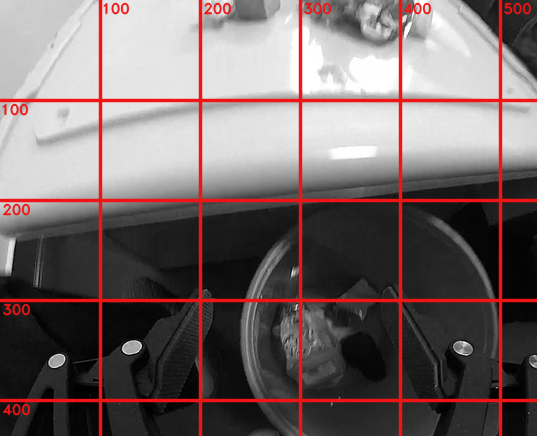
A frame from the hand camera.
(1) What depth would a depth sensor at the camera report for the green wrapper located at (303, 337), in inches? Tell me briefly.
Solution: Its depth is about 14.6 inches.
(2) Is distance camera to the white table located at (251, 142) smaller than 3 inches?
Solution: no
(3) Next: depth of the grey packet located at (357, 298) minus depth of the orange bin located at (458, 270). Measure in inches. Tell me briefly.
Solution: Close to 6.5 inches.
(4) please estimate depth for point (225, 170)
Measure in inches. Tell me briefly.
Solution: About 6.0 inches.
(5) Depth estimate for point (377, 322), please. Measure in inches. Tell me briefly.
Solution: About 15.5 inches from the camera.
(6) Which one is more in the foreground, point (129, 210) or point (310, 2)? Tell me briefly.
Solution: The closer one is point (129, 210).
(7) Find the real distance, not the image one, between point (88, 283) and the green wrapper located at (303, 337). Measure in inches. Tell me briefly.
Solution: Just about 17.7 inches.
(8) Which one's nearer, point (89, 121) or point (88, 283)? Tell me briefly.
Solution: Point (89, 121) sits closer.
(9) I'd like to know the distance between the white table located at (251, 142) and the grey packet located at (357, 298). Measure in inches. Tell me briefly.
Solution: Around 12.7 inches, point to point.
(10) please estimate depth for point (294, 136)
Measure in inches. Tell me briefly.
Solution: Depth: 6.6 inches.
